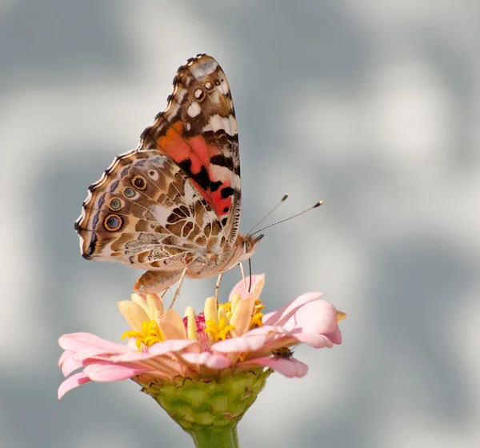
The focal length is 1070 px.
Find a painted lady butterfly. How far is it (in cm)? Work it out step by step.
Location: (174, 189)
Opposite edges: (136, 290), (219, 66)
Size in the image = √((219 − 136)² + (290 − 66)²) = 239 px
Physical size ≈ 3.9 cm
Depth = focal length × physical size ÷ size in the image = 1070 × 3.9 ÷ 239 = 17.5 cm
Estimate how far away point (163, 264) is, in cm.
17.2
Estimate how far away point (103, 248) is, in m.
0.169
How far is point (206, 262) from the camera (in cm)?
17.5
